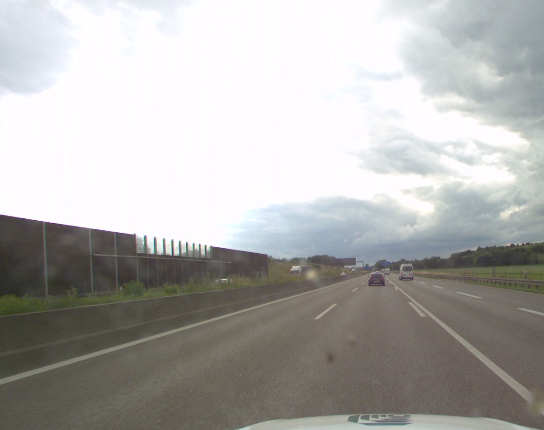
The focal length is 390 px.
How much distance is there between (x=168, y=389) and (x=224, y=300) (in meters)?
11.4

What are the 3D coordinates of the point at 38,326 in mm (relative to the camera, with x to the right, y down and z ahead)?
(-4233, 2172, 8514)

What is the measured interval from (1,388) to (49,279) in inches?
1341

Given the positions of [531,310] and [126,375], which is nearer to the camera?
[126,375]

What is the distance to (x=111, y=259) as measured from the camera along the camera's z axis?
4495 centimetres

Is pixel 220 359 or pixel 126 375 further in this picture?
pixel 220 359

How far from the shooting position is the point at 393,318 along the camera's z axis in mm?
11699

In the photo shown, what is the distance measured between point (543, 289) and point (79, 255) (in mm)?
39289

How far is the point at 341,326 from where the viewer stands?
10.3 meters

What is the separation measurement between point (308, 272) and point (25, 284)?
22.1 metres

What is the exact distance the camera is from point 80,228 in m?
41.4

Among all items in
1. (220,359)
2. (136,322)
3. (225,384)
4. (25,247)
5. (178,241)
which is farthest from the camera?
(178,241)

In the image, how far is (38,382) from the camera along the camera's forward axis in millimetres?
6667

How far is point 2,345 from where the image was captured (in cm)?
776

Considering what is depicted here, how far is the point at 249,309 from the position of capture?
17547 mm

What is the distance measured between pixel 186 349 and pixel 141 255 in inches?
1697

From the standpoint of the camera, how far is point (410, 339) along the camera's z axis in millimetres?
7714

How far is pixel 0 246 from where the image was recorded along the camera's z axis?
111ft

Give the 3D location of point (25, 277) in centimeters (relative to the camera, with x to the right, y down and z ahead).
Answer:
(-1820, 516, 3554)

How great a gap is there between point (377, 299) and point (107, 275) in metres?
32.4

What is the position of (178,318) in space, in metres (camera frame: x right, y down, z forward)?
(-2.79, 3.29, 13.06)

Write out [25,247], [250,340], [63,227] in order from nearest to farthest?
[250,340], [25,247], [63,227]

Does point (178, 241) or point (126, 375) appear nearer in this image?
point (126, 375)
